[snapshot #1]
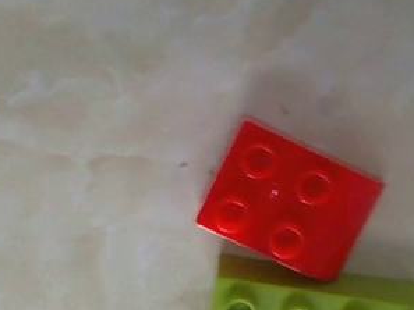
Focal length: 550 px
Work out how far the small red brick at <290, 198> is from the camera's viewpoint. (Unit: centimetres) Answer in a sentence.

It's roughly 14.6 centimetres from the lens.

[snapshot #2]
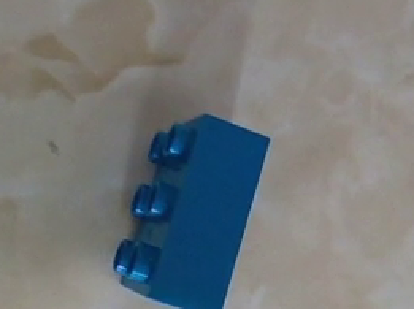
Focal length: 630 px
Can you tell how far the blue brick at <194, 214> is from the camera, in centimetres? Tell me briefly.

15.4 centimetres.

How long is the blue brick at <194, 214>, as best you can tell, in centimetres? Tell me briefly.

close to 4.8 centimetres

